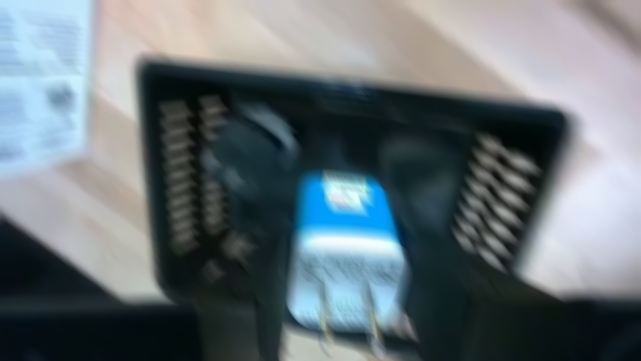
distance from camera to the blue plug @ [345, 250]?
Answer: 3.3 inches
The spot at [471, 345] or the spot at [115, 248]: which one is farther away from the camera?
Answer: The spot at [115, 248]
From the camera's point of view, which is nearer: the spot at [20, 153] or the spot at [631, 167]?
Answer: The spot at [631, 167]
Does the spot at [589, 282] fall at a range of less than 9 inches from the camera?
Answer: Yes
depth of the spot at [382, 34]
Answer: 5.7 inches
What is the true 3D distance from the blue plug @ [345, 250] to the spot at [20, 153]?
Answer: 7.5 inches
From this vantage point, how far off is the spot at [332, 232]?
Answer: 3.5 inches
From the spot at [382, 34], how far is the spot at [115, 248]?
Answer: 7.9 inches
